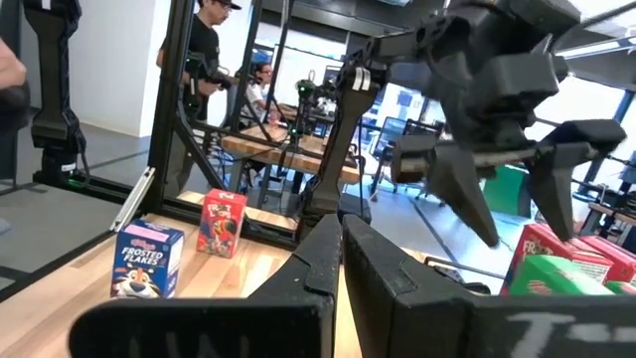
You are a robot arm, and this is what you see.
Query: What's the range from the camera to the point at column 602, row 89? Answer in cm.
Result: 377.4 cm.
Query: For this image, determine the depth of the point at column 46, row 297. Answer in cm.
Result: 43.3 cm.
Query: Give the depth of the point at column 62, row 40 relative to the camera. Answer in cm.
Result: 68.0 cm.
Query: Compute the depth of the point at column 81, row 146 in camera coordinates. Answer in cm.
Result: 77.6 cm.
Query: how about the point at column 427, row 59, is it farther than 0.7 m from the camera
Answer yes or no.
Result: No.
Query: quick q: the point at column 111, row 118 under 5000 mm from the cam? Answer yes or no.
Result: Yes.
